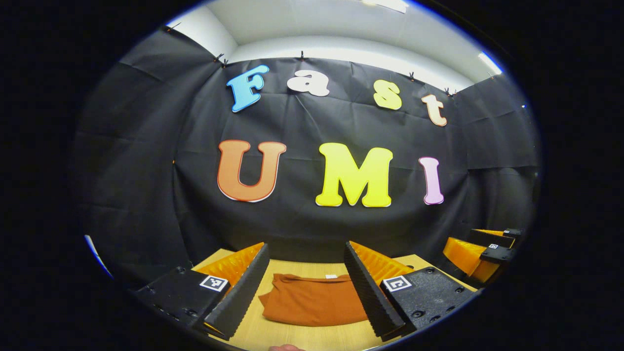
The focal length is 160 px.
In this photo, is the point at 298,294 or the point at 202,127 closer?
the point at 298,294

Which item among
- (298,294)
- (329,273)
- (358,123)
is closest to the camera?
(298,294)

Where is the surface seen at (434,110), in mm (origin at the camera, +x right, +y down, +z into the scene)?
(805, -491, 723)

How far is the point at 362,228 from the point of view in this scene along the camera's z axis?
24.68 inches

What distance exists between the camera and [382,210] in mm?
632

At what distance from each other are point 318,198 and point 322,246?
0.243m

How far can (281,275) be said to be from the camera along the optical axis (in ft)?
1.674

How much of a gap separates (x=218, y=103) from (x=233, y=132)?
0.827 ft

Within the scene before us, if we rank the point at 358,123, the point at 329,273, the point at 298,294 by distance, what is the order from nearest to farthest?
the point at 298,294, the point at 329,273, the point at 358,123

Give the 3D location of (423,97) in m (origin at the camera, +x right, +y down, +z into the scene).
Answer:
(0.753, -0.607, 0.736)

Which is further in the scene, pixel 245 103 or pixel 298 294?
pixel 245 103

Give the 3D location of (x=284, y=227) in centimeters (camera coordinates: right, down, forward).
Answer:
(-11.5, 24.5, 61.3)

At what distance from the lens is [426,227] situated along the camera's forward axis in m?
0.642

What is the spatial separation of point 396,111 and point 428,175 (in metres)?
0.424

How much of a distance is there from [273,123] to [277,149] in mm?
143

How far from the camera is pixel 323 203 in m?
0.628

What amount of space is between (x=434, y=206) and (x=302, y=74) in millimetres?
1079

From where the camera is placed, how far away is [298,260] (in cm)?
63.8

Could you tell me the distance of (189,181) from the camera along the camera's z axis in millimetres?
585

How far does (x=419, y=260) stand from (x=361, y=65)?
1343mm

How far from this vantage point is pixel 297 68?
709mm

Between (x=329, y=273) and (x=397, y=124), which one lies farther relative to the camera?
(x=397, y=124)

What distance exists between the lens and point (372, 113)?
0.694 m
